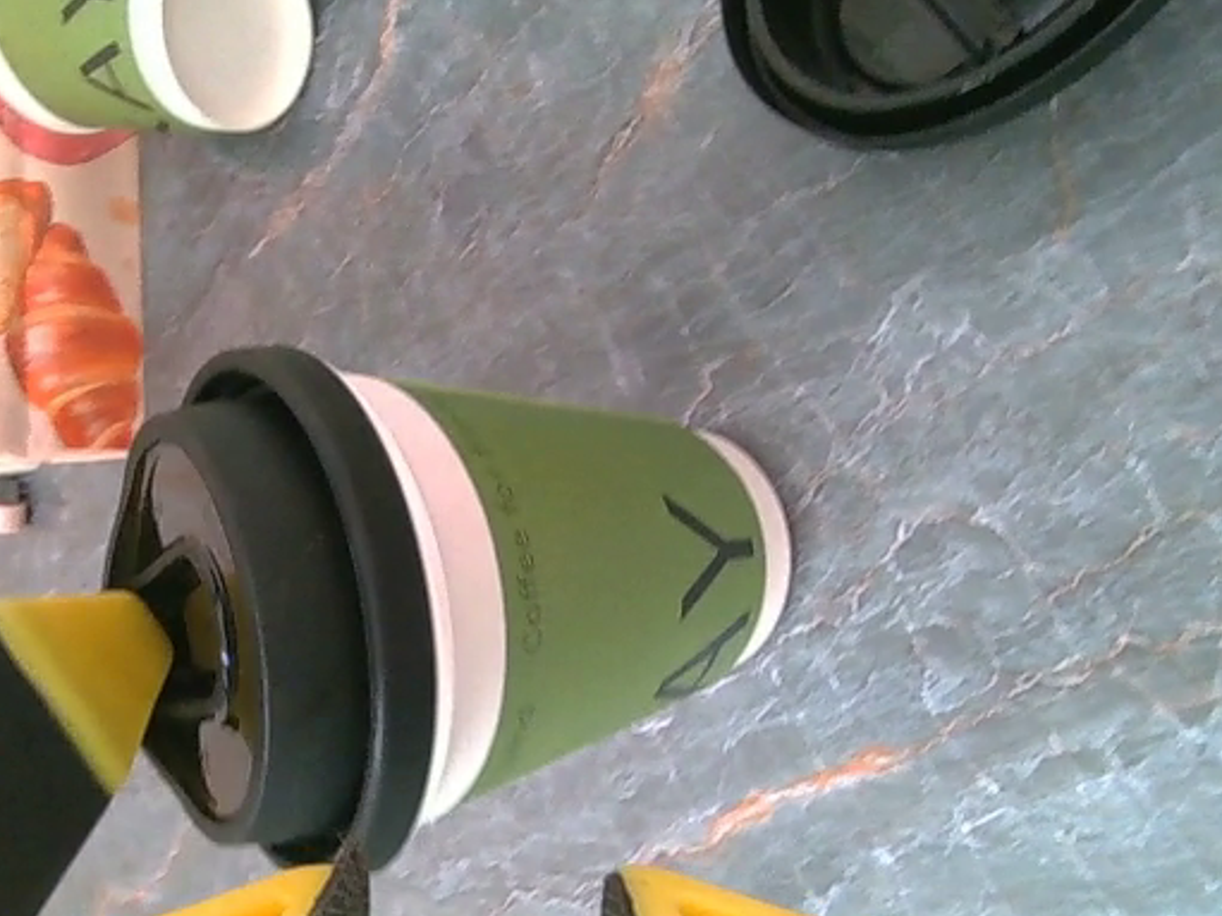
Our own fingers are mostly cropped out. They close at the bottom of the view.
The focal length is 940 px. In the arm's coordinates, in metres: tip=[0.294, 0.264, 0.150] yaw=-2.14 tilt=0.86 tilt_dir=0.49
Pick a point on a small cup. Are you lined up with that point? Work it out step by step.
Small cup: at (77, 60)
Going straight down, the gripper lands at: (962, 693)
Gap right in the image ≈ -0.259 m
Gap up in the image ≈ 0.184 m
Image right, in the arm's axes = (cos(yaw), sin(yaw)) = (cos(-2.14), sin(-2.14)) = (-0.539, -0.842)
Image up, in the arm's axes = (-sin(yaw), cos(yaw)) = (0.842, -0.539)
Move = gap right · image right + gap up · image up = -0.259 · (-0.539, -0.842) + 0.184 · (0.842, -0.539) = (0.295, 0.119) m
New position = tip + move = (0.294, 0.264) + (0.295, 0.119) = (0.589, 0.383) m
Distance to move = √(0.295² + 0.119²) = 0.318 m
Lined up (within 0.02 m)? 0.318 ≥ 0.02, so no
